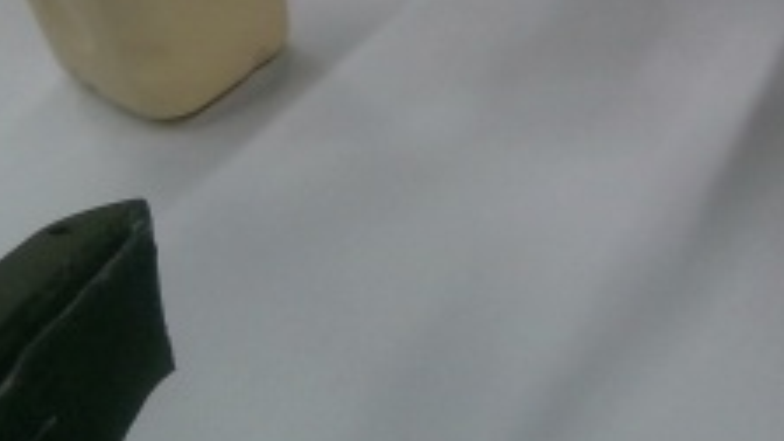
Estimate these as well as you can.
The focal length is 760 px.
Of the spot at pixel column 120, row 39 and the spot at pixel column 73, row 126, the spot at pixel column 73, row 126 is lower.
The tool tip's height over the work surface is 118 mm.
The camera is 205 mm above the work surface.
